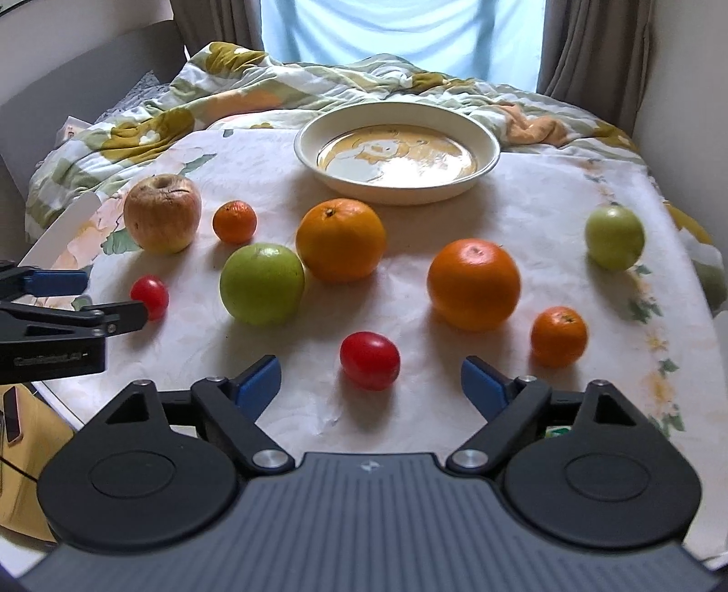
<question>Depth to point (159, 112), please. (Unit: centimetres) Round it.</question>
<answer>approx. 87 centimetres</answer>
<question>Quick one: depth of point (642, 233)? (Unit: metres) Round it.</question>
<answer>approx. 0.20 metres</answer>
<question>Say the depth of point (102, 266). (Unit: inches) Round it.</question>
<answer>approx. 10 inches</answer>
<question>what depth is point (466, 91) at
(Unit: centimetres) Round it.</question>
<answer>approx. 94 centimetres</answer>
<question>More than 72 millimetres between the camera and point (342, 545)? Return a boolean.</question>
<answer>false</answer>
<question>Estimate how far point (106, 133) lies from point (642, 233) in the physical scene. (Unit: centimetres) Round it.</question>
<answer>approx. 121 centimetres</answer>
